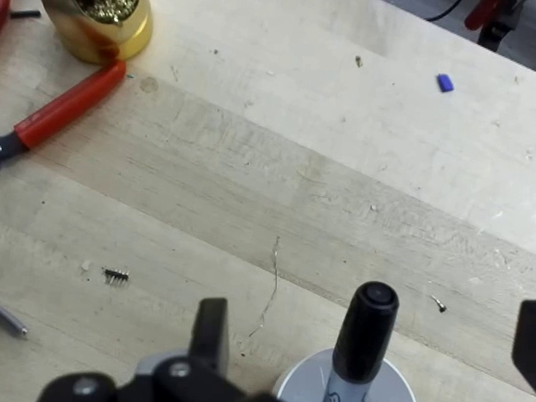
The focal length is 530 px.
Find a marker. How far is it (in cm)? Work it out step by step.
Position in the image: (365, 332)
Edge pixels: (333, 351), (379, 367)
Size in the image = √((379 - 333)² + (367 - 351)²) = 49 px
Actual size ≈ 2.2 cm
Distance = focal length × actual size / size in the image = 530 × 2.2 / 49 = 23.8 cm
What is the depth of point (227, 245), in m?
0.356
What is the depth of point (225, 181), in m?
0.365
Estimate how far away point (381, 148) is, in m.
0.380
